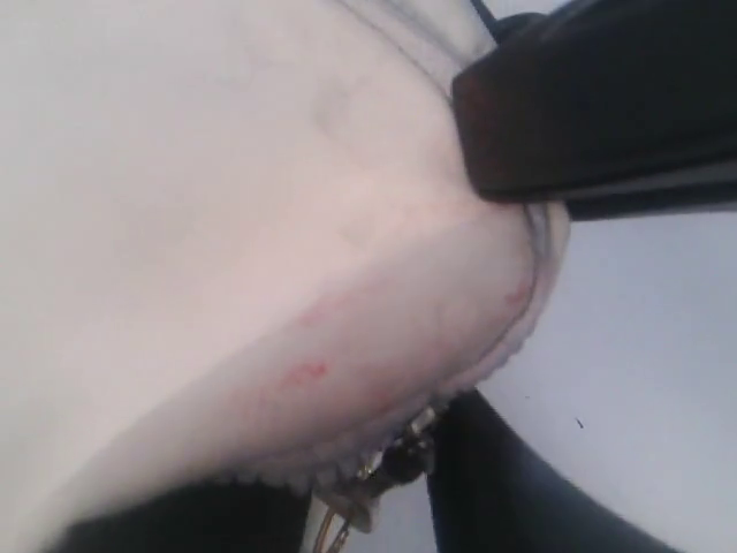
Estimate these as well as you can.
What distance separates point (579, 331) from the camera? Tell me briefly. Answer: 27.8 centimetres, roughly.
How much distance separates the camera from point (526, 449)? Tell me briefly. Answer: Depth: 8.5 centimetres.
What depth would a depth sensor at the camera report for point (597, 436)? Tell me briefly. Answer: I'd say 25.0 centimetres.
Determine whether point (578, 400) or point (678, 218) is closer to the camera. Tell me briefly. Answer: Point (578, 400) is closer to the camera.
